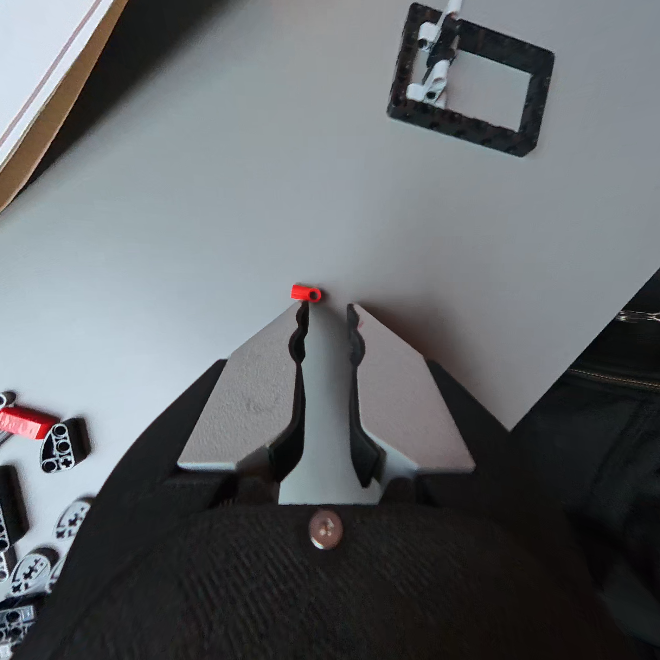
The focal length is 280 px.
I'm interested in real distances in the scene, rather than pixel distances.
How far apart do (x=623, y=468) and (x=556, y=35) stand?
0.259 m

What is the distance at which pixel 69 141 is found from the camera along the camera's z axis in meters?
0.140

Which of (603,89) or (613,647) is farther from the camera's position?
(603,89)

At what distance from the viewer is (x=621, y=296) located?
18.3cm

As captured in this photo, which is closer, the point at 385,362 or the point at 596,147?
the point at 385,362

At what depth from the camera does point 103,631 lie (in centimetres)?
3.9

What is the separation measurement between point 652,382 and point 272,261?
0.238 m

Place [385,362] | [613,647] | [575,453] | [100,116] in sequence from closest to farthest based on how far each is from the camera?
[613,647] → [385,362] → [100,116] → [575,453]

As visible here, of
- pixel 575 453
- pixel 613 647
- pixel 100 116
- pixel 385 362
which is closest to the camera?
pixel 613 647

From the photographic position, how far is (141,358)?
14.8 cm

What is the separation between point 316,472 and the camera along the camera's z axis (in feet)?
0.533

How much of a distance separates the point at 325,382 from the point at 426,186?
0.126 metres

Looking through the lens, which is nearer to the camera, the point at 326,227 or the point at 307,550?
the point at 307,550

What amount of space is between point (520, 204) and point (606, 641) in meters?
0.193

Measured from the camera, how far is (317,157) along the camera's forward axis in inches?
6.13

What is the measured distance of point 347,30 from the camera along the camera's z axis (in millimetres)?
155

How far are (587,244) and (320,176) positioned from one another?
17.1 centimetres

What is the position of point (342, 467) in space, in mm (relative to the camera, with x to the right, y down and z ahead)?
(7, 81, 164)

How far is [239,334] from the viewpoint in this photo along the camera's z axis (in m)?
0.155

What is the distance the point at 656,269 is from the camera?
0.607 feet

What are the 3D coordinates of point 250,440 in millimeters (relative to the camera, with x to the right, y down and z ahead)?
(-19, 27, 69)

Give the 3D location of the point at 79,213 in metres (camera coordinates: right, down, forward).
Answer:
(-0.125, -0.058, 0.142)

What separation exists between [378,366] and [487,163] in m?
0.154
